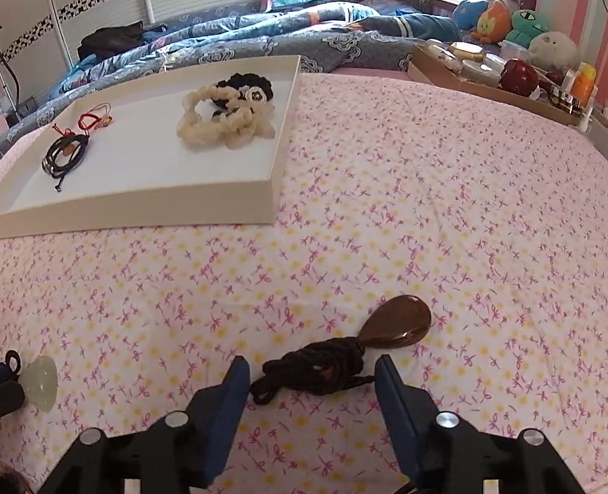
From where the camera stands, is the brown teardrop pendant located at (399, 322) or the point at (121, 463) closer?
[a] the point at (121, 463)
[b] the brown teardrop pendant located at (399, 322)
a
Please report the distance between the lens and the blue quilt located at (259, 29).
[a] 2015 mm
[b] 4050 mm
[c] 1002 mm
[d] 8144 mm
c
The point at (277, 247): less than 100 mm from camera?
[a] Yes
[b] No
b
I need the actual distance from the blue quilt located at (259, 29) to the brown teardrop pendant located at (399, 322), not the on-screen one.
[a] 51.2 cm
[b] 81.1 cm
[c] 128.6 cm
c
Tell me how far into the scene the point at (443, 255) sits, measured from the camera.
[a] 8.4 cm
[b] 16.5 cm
b
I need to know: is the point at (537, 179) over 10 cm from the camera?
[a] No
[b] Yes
b
